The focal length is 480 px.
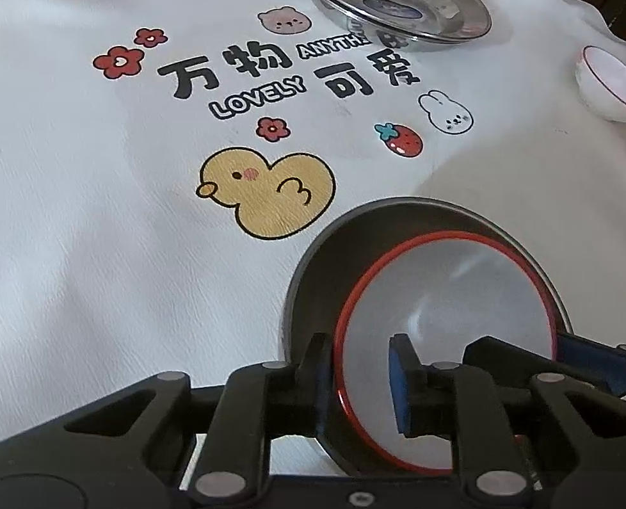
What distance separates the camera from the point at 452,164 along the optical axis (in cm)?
28.4

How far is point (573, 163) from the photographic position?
1.059 feet

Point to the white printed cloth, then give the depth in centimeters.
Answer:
(36, 174), 20.8 centimeters

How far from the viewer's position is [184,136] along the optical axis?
0.242 metres

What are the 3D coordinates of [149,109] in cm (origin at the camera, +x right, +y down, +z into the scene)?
(-9.1, -7.8, 24.5)

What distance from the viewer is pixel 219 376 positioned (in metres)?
0.189

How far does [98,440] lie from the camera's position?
7.1cm

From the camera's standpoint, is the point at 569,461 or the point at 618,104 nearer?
the point at 569,461

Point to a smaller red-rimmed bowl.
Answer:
(612, 91)

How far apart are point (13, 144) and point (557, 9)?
22.79 inches

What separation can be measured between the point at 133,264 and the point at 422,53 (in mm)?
263

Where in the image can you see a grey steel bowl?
(318, 264)

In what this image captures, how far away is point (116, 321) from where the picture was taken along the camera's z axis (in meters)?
0.188

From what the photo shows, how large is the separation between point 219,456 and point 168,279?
0.472 ft

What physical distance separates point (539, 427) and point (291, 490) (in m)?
0.048

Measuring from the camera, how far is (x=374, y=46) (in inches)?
12.81

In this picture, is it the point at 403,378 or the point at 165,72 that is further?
the point at 165,72

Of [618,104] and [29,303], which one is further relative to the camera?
[618,104]

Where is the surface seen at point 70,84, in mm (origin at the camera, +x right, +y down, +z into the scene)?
(-142, -95, 239)

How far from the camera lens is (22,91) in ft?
0.746
